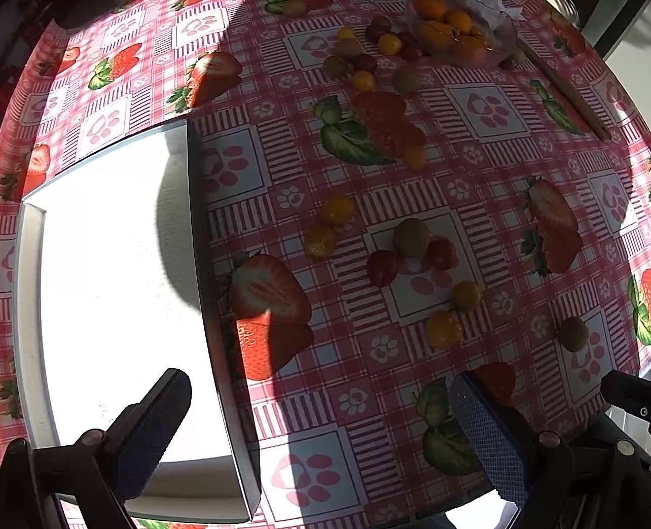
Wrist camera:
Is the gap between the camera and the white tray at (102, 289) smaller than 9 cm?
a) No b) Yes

a

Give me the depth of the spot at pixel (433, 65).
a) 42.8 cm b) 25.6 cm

b

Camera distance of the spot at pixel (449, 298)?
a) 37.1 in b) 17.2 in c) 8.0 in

c

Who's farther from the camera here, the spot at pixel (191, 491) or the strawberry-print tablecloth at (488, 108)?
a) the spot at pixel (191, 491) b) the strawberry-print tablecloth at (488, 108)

b

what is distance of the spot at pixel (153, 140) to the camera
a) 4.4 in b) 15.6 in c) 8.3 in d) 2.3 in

c

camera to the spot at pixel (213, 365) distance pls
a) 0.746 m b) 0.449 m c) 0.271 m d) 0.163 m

d

